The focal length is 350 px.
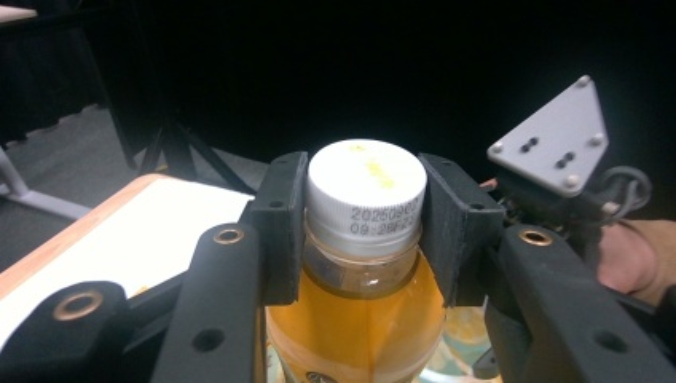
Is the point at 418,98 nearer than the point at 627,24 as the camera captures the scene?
No

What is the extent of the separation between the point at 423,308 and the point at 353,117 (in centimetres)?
102.7

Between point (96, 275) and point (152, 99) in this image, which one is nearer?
point (96, 275)

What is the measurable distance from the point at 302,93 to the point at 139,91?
0.646 meters

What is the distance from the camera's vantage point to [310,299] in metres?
0.103

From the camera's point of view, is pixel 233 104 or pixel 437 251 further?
pixel 233 104

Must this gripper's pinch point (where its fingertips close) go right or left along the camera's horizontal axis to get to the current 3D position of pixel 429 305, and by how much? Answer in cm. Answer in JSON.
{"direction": "right", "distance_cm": 2.3}

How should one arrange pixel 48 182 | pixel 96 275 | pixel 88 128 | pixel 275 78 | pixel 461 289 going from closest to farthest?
pixel 461 289
pixel 96 275
pixel 275 78
pixel 48 182
pixel 88 128

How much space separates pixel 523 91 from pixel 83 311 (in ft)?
3.212

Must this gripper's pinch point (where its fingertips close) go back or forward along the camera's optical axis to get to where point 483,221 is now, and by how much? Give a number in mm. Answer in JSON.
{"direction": "back", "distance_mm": 29}

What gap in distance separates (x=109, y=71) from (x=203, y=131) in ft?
1.222

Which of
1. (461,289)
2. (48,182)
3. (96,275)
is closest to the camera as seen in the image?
(461,289)

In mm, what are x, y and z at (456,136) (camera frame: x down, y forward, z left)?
(-158, 986, -338)

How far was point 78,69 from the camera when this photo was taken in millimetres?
2027

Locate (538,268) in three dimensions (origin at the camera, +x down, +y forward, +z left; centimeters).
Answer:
(1.4, 6.5, -3.8)

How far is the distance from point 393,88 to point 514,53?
0.316 metres

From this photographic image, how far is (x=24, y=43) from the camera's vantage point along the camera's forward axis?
1751mm

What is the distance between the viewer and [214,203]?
0.442m

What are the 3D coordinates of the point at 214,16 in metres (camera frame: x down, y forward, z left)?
(-0.561, 1.103, 0.396)

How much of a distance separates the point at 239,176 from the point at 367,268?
1.420m

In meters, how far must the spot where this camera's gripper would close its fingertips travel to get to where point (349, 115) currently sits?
1.017

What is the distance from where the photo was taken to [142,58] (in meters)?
1.196

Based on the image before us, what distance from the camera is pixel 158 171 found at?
1519 millimetres

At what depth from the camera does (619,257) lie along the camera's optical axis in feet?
0.750

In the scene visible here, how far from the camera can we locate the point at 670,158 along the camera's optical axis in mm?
781

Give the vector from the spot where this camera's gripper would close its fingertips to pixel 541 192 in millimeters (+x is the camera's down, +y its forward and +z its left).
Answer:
(5, 104, -120)

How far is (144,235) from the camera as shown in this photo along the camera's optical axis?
39.3 centimetres
